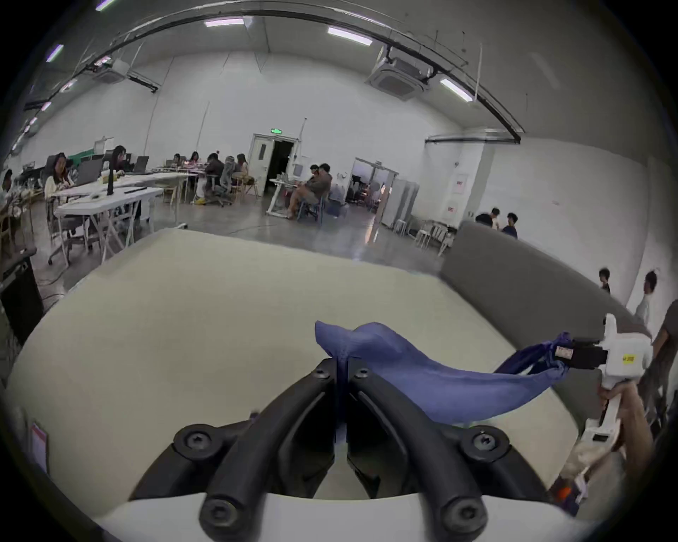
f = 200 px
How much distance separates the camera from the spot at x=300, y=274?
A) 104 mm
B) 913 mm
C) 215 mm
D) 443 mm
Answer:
B
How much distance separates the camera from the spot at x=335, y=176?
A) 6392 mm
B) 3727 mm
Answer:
A
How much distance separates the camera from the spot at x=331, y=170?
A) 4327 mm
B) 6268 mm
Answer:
B
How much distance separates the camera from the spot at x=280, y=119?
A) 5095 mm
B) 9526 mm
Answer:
A
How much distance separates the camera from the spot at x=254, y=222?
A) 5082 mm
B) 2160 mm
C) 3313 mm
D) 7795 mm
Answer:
C
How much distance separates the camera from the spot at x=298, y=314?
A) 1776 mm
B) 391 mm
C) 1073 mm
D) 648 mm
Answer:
D
